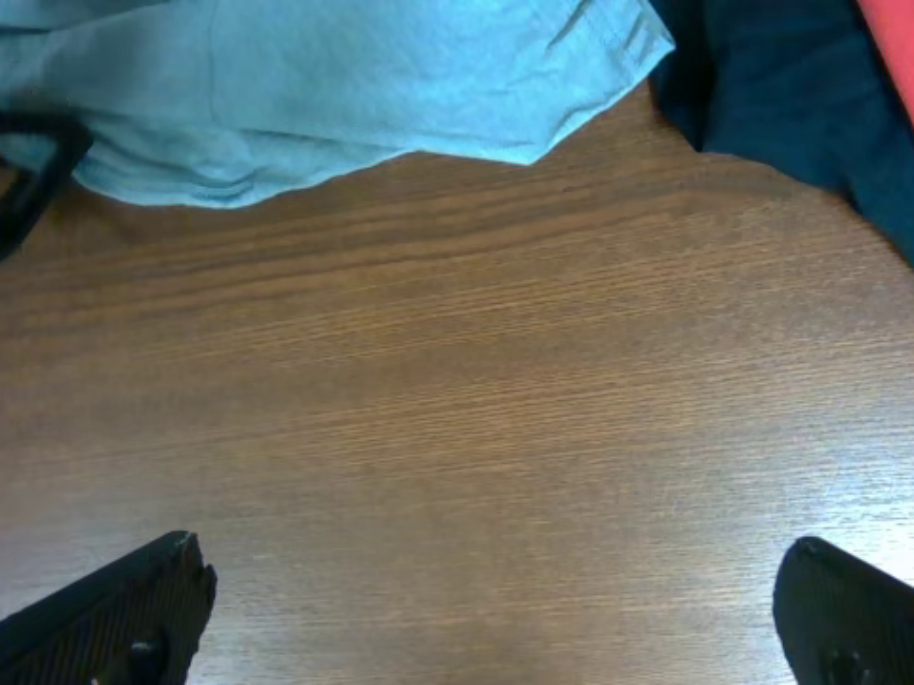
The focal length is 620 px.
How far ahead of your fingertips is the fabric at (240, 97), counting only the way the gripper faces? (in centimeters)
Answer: 22.6 cm
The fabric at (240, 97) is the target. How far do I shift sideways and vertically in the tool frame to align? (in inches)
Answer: left: 4.5 in, then up: 2.2 in
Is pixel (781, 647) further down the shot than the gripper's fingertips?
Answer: yes
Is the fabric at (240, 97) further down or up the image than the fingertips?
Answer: up
